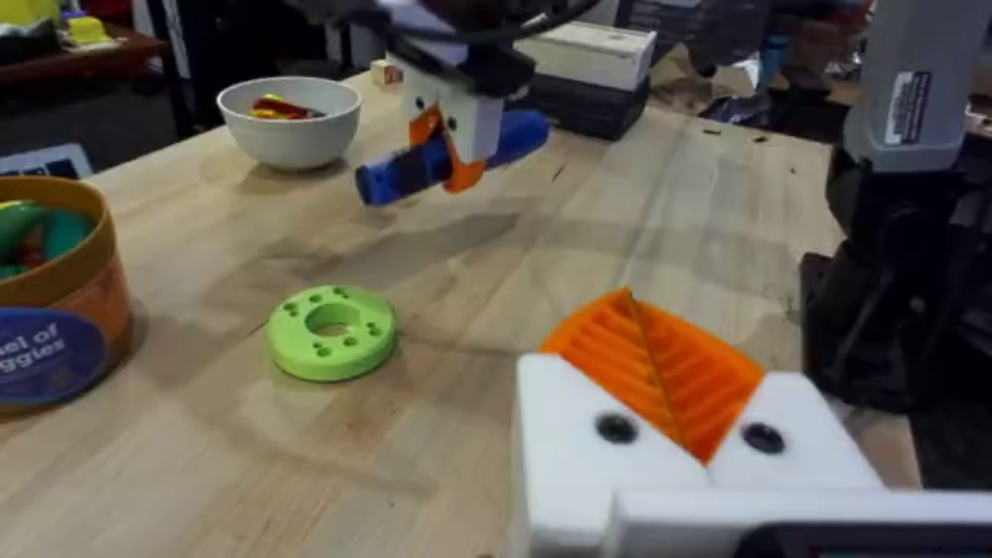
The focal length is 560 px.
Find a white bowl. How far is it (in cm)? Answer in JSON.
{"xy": [290, 144], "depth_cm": 58.4}
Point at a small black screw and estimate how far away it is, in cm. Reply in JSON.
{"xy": [614, 427], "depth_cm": 11.7}
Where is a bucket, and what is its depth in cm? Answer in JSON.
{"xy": [67, 299], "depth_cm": 31.9}
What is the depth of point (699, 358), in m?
0.143
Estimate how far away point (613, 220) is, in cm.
60.0
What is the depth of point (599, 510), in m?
0.096
